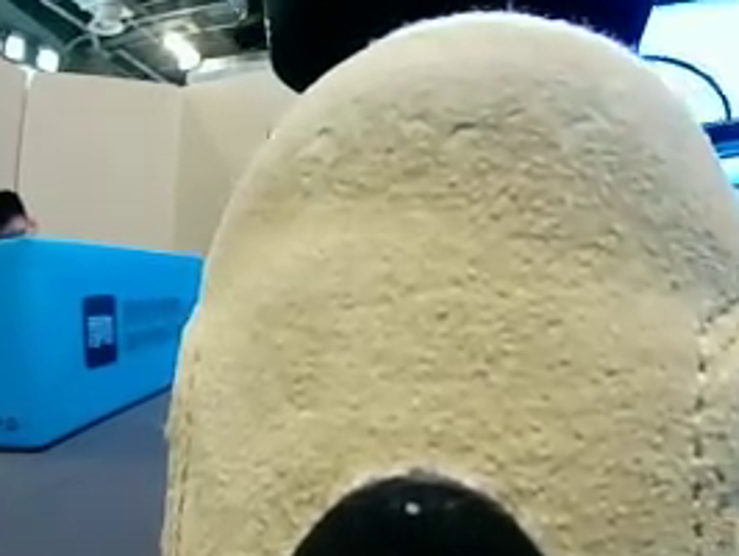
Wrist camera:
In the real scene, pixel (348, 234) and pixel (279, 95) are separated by 288 cm, point to point.
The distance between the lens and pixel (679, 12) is 163 cm.
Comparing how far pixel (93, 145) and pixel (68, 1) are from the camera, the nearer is pixel (93, 145).
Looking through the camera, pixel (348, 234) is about 6 cm away.
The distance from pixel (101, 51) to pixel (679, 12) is 508 cm.
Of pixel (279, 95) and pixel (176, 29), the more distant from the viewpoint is pixel (176, 29).
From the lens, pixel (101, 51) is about 496 cm away.
